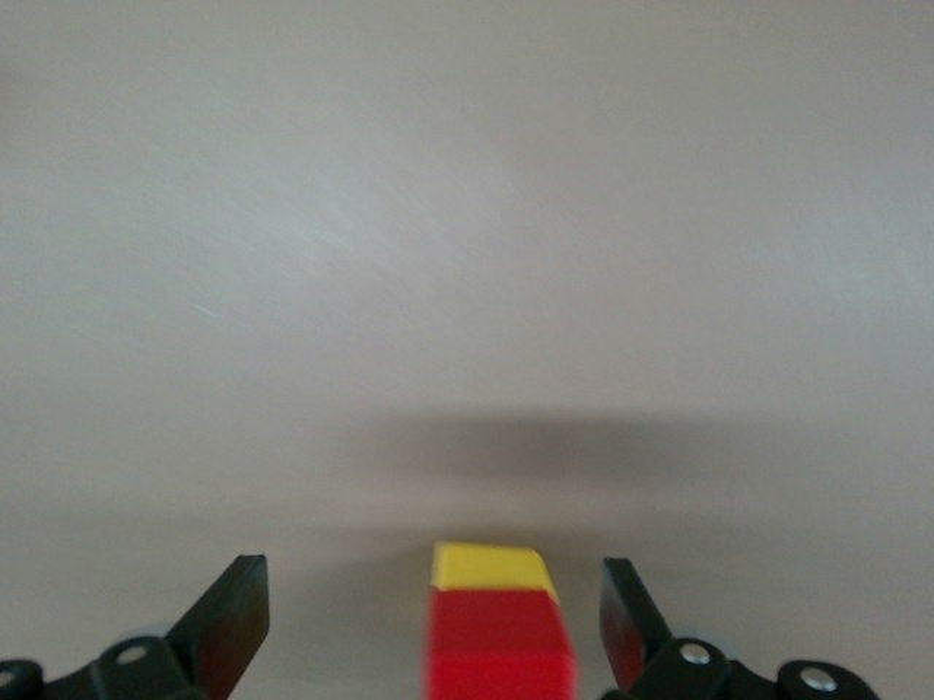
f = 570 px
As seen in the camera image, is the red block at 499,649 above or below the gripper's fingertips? Below.
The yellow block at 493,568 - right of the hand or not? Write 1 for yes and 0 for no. 1
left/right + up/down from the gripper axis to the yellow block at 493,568 Right 0.02 meters; down 0.04 meters.
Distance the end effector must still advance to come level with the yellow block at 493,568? 0.08 meters.
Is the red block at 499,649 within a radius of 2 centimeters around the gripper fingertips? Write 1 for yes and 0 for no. 0
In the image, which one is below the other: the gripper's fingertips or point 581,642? Point 581,642.
